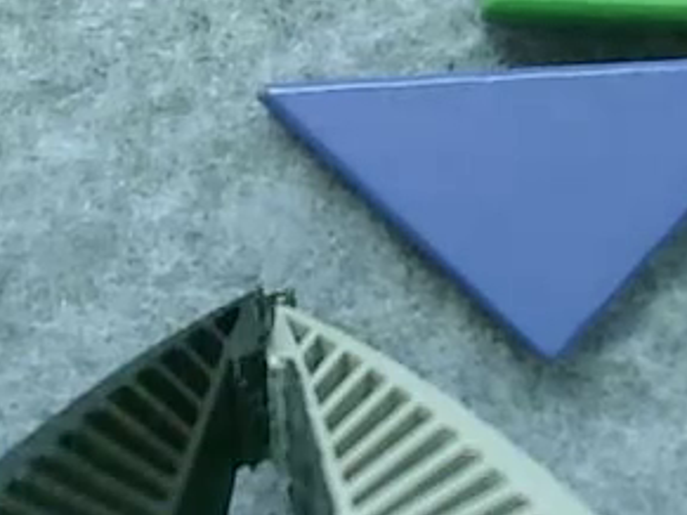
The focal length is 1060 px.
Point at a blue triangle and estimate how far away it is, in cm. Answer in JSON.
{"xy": [537, 180], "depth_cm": 11.7}
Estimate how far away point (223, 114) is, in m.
0.130
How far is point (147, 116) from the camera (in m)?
0.130
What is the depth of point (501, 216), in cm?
11.7
